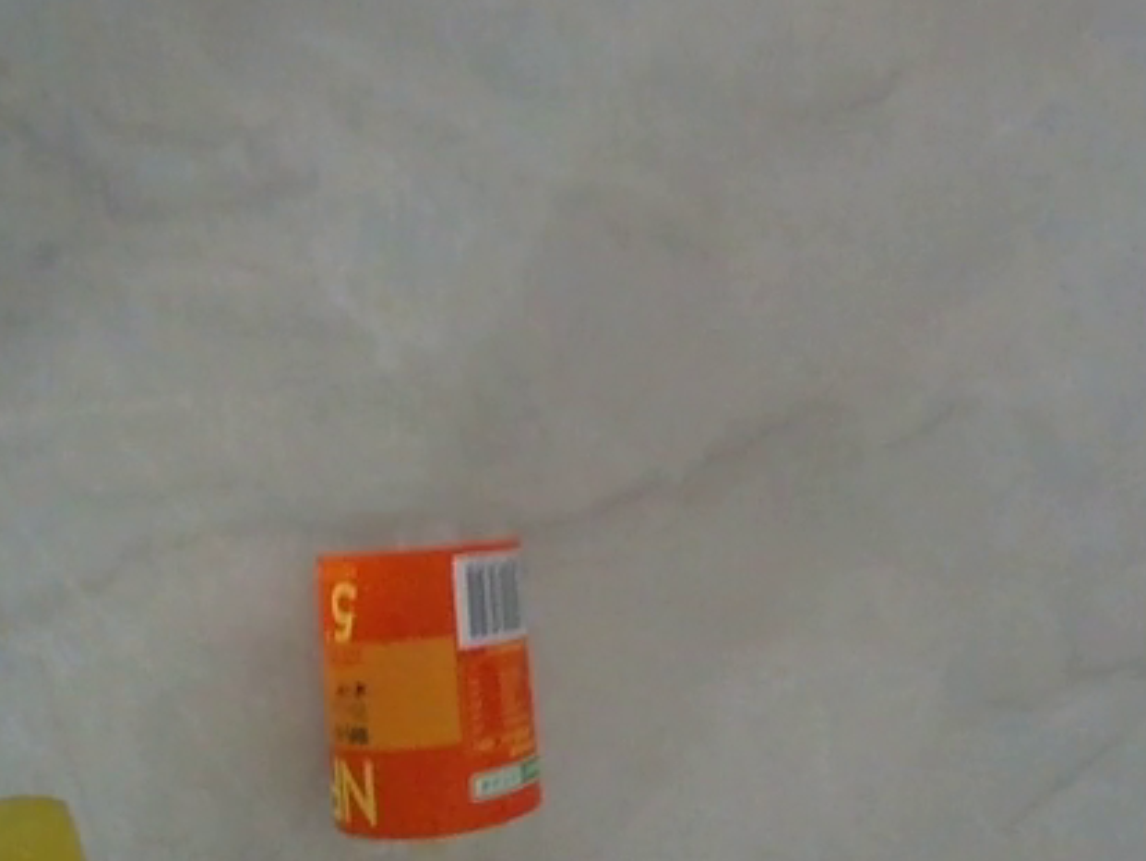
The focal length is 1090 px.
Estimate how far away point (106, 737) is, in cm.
31.3
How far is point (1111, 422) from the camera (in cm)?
44.9
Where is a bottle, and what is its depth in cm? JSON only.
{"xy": [422, 621], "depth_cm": 28.6}
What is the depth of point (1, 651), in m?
0.308
